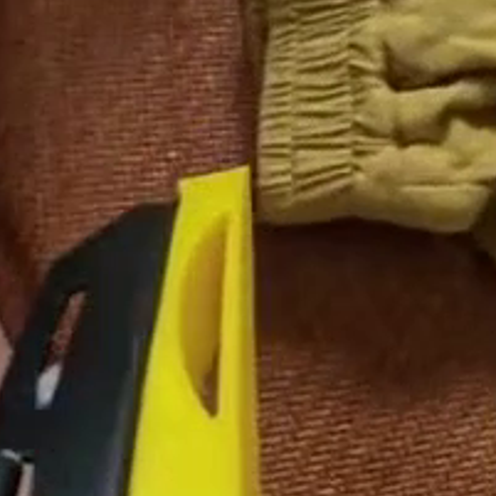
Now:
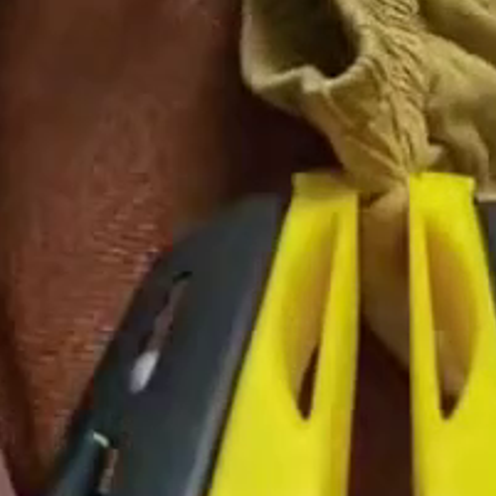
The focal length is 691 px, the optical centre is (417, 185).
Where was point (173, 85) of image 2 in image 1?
out of view
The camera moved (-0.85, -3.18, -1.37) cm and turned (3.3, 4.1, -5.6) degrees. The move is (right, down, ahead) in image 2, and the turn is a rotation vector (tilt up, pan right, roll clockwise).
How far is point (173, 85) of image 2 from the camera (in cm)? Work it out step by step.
In image 1: out of view, so can't triangulate
Depth ≈ 27.7 cm
